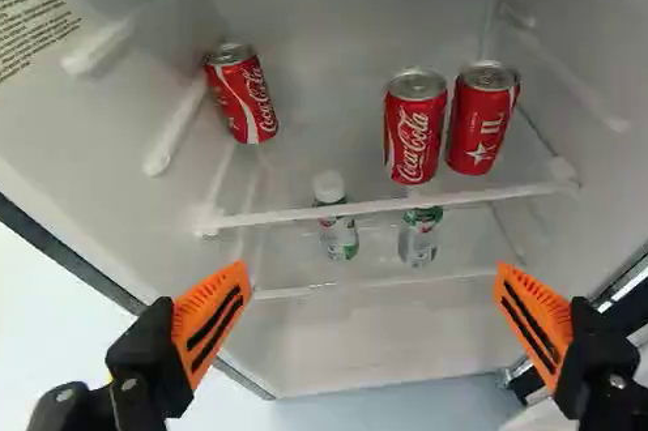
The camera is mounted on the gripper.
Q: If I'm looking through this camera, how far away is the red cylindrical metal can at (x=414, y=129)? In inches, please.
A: 11.1 in.
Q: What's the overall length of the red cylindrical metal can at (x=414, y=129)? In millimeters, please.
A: 111 mm.
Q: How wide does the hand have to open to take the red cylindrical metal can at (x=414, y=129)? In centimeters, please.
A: 5.8 cm.
